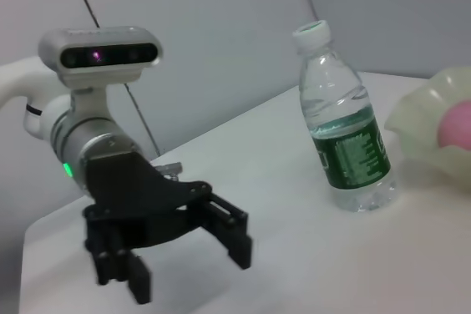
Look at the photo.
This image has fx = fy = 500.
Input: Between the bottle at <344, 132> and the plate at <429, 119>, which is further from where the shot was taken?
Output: The plate.
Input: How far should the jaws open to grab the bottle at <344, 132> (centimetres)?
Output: About 5.9 cm.
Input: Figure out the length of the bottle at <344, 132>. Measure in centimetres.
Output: About 17.9 cm.
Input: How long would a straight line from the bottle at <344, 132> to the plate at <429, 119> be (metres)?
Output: About 0.127 m.
